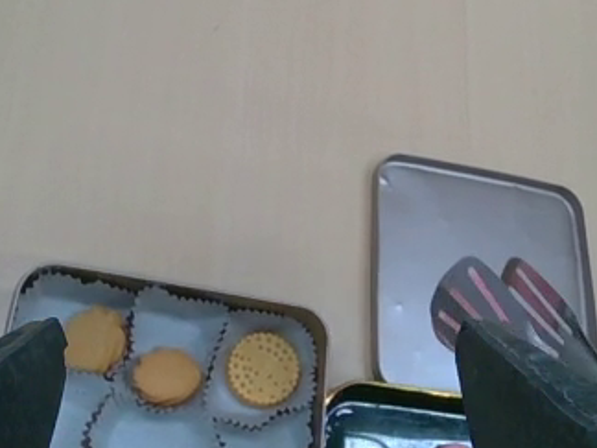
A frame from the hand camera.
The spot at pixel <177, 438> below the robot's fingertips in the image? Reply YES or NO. YES.
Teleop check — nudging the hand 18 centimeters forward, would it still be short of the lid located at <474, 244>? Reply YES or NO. YES.
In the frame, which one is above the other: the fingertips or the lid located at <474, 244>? The lid located at <474, 244> appears above the fingertips in the frame.
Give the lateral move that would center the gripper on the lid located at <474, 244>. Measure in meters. About 0.148 meters right, I think.
